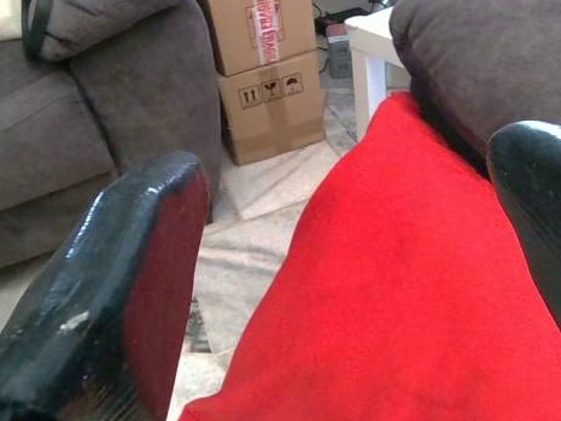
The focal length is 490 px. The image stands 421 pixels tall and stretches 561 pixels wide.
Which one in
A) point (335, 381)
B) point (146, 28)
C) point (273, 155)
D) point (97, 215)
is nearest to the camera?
point (97, 215)

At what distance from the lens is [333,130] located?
4.245 ft

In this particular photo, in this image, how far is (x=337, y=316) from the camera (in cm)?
39.4

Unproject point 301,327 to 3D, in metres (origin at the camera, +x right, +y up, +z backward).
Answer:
(0.018, -0.102, -0.436)

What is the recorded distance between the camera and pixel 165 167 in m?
0.084

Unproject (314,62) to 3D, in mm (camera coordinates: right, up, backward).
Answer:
(80, 355, -1136)

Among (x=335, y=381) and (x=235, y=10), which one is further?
(x=235, y=10)

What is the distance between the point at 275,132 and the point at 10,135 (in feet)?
1.947

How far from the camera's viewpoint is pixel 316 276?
0.428 meters

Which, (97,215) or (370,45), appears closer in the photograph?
(97,215)

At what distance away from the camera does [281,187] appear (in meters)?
1.149

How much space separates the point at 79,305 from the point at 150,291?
0.034ft

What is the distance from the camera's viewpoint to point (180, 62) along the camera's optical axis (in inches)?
32.85

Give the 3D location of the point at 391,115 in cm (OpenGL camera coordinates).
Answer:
(10.6, 9.2, -45.6)

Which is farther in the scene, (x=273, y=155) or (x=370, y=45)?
(x=273, y=155)

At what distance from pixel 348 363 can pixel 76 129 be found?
0.658m

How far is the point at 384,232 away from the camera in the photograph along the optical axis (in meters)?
0.377

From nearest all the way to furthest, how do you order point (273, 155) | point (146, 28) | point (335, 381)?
point (335, 381) < point (146, 28) < point (273, 155)

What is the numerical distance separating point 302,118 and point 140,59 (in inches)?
19.27

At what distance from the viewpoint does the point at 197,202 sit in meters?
0.093

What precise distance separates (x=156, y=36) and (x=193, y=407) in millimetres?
573

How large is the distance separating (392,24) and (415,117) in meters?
0.097

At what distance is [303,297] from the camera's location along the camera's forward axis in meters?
0.443
